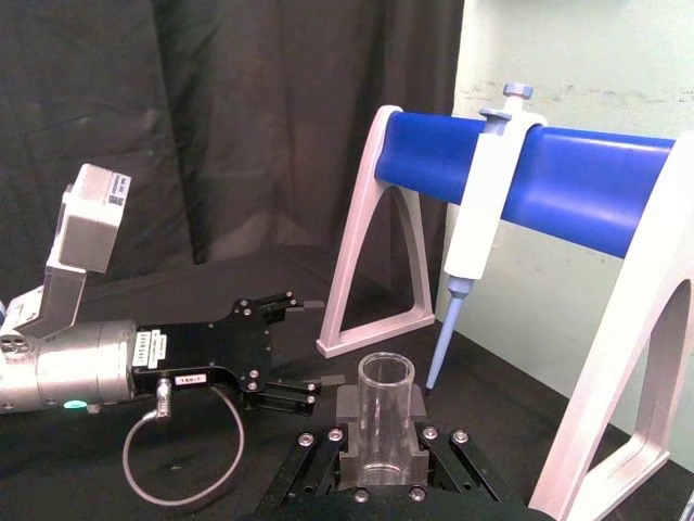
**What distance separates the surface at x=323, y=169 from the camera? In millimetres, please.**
785 mm

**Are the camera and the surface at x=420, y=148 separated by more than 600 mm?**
No

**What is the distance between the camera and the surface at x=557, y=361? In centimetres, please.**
77.9 cm

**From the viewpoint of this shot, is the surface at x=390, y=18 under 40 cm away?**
No

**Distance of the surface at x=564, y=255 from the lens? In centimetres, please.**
72.0 cm

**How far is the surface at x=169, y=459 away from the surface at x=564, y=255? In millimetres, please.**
656 mm

